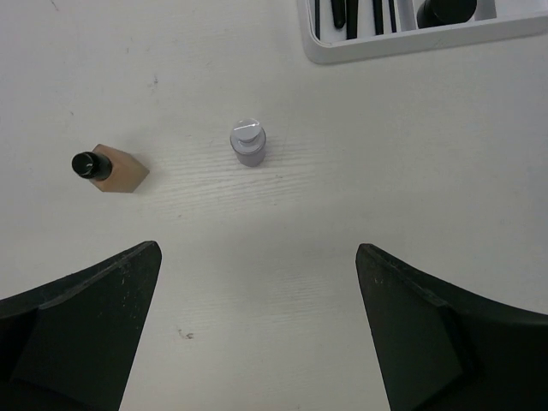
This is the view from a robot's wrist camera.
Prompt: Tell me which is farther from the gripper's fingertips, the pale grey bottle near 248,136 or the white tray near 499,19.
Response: the white tray

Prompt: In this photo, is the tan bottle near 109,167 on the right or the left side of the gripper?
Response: left

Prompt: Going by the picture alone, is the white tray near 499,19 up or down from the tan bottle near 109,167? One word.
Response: up

